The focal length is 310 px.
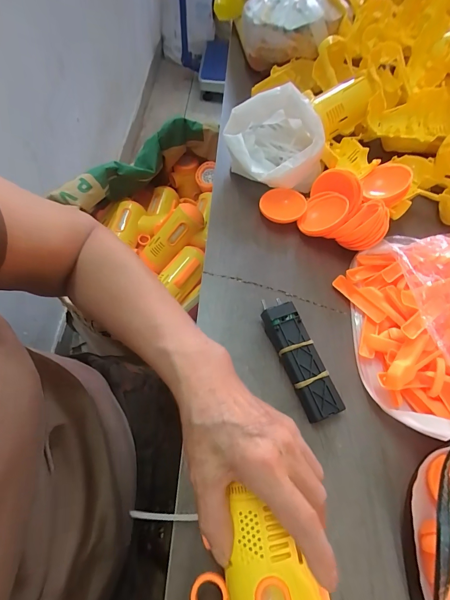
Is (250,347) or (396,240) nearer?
(250,347)

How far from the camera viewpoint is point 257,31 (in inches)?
18.43

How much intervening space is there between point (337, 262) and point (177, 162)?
0.443 m

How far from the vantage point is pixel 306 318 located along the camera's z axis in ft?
1.089

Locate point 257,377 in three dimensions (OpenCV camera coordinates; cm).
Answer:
(3.0, 7.4, 29.8)

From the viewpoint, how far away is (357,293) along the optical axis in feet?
1.097

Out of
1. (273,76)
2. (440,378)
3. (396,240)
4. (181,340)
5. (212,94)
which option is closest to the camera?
(181,340)

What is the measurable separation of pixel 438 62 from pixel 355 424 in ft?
1.618

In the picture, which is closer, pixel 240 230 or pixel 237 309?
pixel 237 309

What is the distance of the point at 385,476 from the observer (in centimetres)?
26.4

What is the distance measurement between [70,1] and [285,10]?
1.013 feet

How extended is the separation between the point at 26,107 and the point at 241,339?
928 millimetres

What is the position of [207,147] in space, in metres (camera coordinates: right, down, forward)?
(-0.035, -0.308, 0.634)

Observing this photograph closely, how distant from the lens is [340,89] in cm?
43.0

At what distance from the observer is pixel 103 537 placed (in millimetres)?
264

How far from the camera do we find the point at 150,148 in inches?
23.27

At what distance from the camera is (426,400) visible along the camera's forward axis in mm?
278

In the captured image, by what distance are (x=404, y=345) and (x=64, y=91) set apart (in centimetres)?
93.4

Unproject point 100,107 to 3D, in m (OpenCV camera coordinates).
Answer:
(-0.363, -0.564, 0.918)

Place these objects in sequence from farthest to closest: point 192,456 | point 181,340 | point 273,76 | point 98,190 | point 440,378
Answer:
point 98,190
point 273,76
point 440,378
point 181,340
point 192,456

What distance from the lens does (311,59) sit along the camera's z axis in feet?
1.603

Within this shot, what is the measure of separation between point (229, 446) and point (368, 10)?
584 mm
